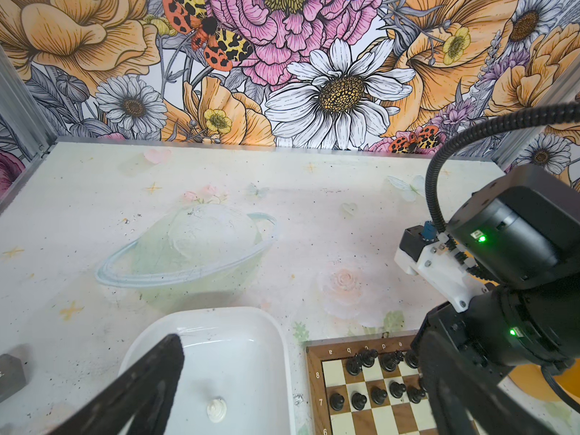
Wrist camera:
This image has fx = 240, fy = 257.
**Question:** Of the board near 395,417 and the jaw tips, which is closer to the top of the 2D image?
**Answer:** the jaw tips

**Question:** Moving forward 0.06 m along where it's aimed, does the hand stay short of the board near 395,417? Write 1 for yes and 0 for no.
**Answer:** 1

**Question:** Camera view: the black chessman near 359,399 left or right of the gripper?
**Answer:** right

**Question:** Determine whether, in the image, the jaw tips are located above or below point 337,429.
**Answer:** above

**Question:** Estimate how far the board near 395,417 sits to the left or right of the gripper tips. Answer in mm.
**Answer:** right: 111 mm

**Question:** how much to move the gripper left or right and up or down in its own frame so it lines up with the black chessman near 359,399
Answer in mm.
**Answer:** right: 66 mm, then down: 221 mm

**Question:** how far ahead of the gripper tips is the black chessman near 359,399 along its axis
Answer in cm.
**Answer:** 9.7 cm

